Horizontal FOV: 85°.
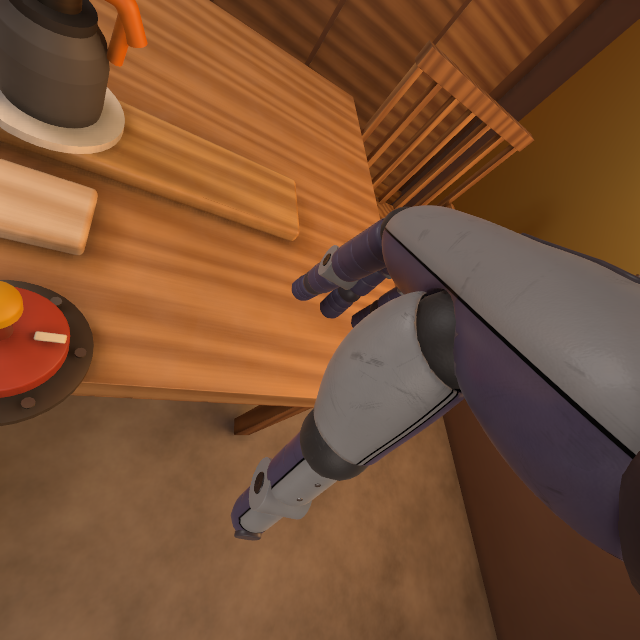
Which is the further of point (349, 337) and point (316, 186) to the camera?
point (316, 186)

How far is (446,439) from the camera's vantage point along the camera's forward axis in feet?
6.36

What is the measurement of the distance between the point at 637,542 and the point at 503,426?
0.069ft

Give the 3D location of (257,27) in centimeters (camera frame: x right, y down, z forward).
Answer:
(-29.3, -137.1, 163.4)

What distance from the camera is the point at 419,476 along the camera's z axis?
5.617ft

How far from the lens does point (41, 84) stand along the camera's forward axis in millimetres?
441

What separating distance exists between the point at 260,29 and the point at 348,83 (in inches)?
20.14

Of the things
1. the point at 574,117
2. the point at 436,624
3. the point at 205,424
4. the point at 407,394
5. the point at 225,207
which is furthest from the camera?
the point at 574,117

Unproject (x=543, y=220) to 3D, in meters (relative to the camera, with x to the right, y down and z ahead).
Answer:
(1.070, -0.476, 1.668)

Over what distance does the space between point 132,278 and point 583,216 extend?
179.8 cm

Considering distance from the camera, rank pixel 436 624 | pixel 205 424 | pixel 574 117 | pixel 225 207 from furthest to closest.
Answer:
pixel 574 117
pixel 436 624
pixel 205 424
pixel 225 207

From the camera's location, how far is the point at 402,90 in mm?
1124

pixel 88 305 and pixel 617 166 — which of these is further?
pixel 617 166

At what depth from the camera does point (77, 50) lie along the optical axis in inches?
16.96

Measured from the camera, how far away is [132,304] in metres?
0.50

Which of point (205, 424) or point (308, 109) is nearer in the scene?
point (308, 109)

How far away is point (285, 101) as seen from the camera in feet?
3.18

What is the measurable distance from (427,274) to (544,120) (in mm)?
2226

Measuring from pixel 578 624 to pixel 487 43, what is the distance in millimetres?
2632

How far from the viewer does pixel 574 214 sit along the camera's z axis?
1560 mm

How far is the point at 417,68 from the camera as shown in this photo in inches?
42.06

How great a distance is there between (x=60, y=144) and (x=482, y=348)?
629 mm

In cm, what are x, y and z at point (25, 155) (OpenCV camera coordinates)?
(-42.4, -23.7, 50.2)
